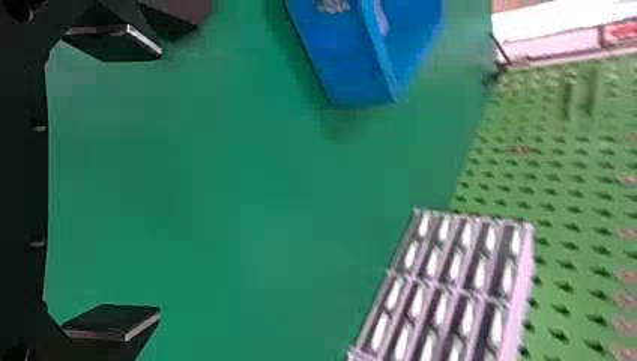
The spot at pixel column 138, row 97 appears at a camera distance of 27 cm.
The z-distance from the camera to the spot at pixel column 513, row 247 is 56 cm.
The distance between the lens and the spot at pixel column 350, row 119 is 51 cm.
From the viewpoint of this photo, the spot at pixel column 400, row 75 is 42 cm away.
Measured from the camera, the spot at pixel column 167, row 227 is 30 cm away.
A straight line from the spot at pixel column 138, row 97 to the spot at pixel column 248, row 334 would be 28 cm long.
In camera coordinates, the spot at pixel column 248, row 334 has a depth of 38 cm.
